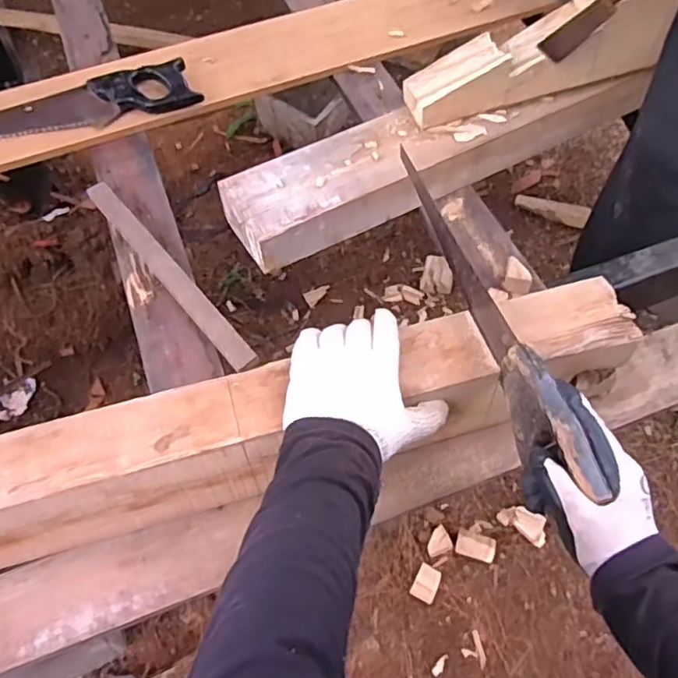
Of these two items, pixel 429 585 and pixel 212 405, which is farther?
pixel 429 585

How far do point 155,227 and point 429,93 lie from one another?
1.414 feet

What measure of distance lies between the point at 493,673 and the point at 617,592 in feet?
3.066

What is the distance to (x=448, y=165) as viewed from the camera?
0.851 meters

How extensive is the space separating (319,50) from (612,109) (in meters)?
0.511

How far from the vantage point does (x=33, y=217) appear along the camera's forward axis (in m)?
2.168

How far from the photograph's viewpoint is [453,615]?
129.1 cm

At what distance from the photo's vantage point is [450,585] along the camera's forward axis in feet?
4.325

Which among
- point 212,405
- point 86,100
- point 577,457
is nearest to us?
point 577,457

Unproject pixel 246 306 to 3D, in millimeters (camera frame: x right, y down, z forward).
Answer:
(-276, -97, 1827)

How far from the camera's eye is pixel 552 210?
2.003m

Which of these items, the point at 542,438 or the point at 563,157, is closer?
the point at 542,438

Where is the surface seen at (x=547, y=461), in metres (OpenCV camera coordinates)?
(0.165, 0.097, 0.483)

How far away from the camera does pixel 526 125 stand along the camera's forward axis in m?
0.882

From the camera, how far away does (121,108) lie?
3.306 ft

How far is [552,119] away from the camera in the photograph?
91.0cm

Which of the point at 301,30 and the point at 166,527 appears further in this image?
the point at 301,30

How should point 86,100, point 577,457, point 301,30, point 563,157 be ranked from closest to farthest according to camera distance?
point 577,457 → point 86,100 → point 301,30 → point 563,157

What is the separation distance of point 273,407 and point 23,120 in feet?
2.544

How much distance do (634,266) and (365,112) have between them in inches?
19.52

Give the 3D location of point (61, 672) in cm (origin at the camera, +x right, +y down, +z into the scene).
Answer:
(-54.2, 65.1, 119.5)

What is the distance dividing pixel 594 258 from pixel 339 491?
737 millimetres

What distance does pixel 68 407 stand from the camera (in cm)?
169.3
